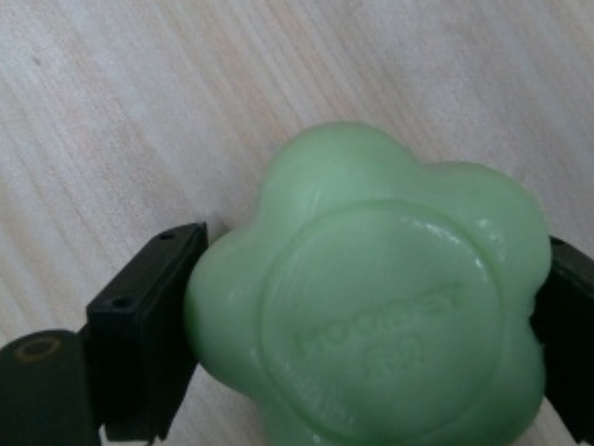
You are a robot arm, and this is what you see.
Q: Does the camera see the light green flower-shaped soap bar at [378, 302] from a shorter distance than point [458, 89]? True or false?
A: True.
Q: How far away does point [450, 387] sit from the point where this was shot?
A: 6.4cm.
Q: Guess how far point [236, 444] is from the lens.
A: 11.0cm.
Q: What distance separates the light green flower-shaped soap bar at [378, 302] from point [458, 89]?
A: 6.2cm.
